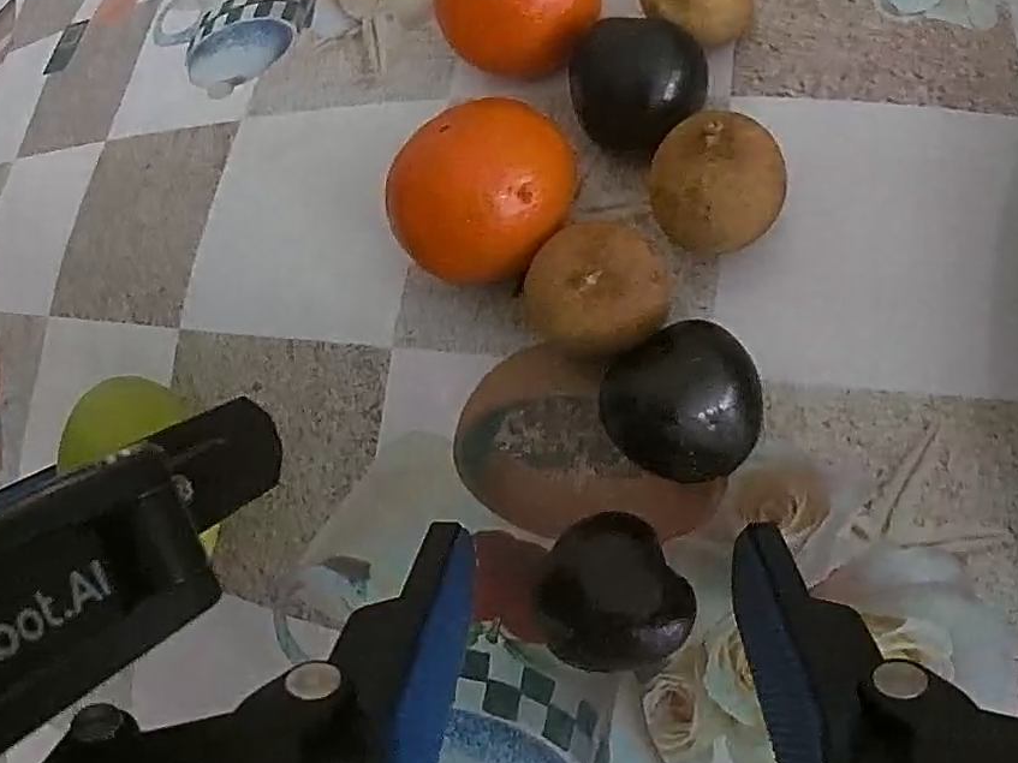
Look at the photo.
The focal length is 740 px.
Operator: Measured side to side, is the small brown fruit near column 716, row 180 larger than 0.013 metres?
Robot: Yes.
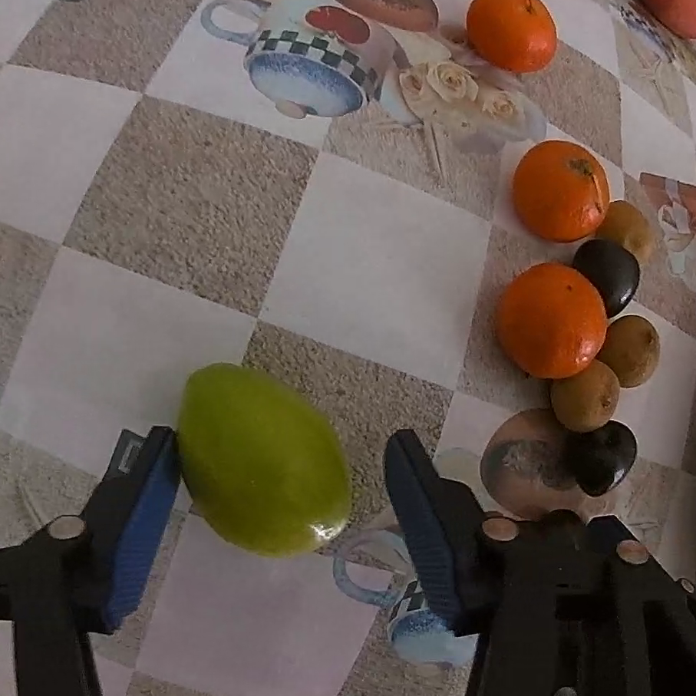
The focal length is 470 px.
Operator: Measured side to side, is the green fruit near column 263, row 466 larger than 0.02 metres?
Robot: Yes.
